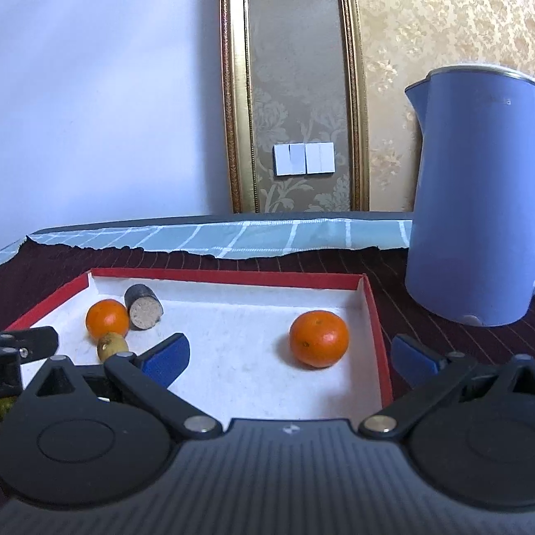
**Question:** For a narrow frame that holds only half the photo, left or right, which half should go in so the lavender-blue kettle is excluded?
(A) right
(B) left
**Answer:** B

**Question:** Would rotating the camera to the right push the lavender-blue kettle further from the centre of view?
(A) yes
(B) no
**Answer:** B

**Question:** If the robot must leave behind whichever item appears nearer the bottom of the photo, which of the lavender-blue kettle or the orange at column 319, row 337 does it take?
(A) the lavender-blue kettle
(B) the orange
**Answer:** A

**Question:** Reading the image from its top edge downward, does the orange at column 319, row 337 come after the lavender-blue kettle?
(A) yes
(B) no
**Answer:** A

